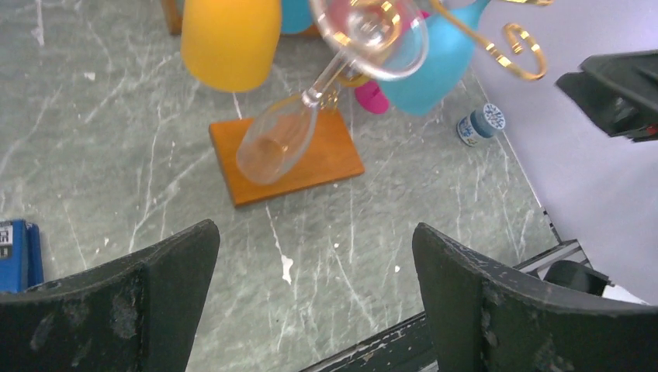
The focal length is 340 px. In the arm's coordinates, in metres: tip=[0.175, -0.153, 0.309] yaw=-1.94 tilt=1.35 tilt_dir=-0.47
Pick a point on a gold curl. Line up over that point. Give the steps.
Gold curl: at (513, 29)
Where the gripper would land: (216, 298)
Error right in the picture ≈ 0.126 m
Error up in the picture ≈ 0.150 m
Picture right, in the arm's axes = (cos(yaw), sin(yaw)) = (cos(-1.94), sin(-1.94)) = (-0.361, -0.933)
Picture up, in the arm's axes = (-sin(yaw), cos(yaw)) = (0.933, -0.361)
Move = error right * picture right + error up * picture up = 0.126 * (-0.361, -0.933) + 0.150 * (0.933, -0.361) = (0.094, -0.172) m
New position = tip + move = (0.175, -0.153) + (0.094, -0.172) = (0.269, -0.325) m
Distance to move = sqrt(0.094^2 + (-0.172)^2) = 0.196 m
Lined up to begin with (within 0.02 m)? 0.196 >= 0.02, so no
